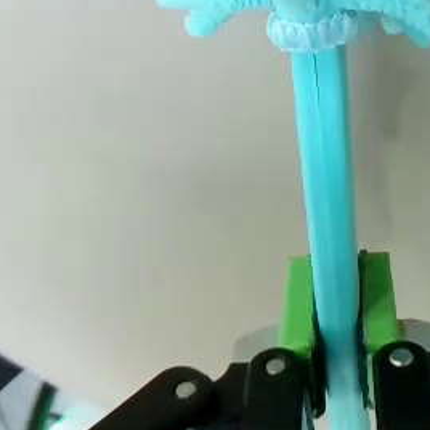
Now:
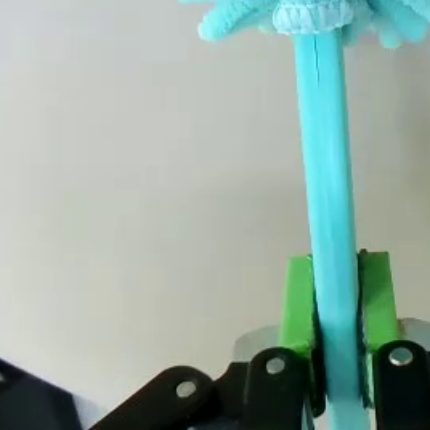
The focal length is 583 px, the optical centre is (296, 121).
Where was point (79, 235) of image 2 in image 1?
[3, 192]
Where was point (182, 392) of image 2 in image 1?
on the gripper
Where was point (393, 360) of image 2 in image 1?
on the gripper
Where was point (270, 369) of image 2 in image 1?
on the gripper
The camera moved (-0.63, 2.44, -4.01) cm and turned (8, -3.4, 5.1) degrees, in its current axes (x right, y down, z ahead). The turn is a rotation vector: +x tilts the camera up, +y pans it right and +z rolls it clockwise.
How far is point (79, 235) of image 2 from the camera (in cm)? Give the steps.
Match in image 1: (3, 192)
Lens distortion: too large to triangulate
Estimated depth ≈ 32.7 cm
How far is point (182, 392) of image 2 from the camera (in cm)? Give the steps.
Match in image 1: it moves with the camera, so can't triangulate
Estimated depth ≈ 10.0 cm
